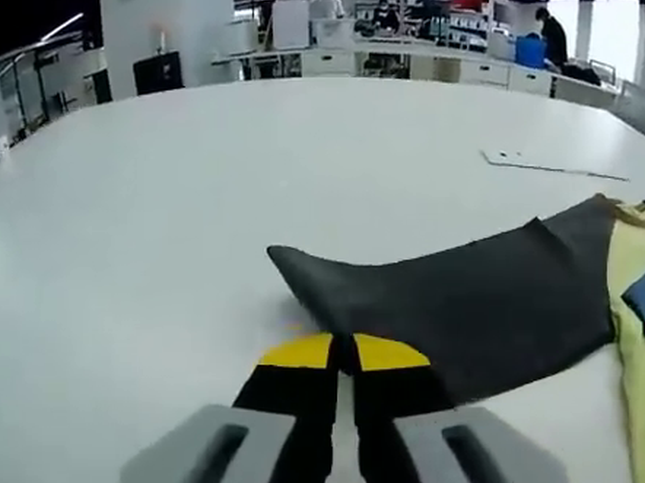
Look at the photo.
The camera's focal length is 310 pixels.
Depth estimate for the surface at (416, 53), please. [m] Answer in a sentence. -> It's about 1.862 m away.
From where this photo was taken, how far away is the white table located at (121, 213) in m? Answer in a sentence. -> That's 0.309 m.
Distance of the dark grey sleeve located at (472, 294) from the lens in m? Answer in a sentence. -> It's 0.190 m away.
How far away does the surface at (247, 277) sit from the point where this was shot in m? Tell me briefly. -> 0.229 m.
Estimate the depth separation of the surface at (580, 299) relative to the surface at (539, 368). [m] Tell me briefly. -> Something like 0.026 m.
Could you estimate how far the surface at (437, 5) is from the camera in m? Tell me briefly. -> About 4.201 m from the camera.
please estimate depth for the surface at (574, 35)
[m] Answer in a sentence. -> I'd estimate 3.413 m.
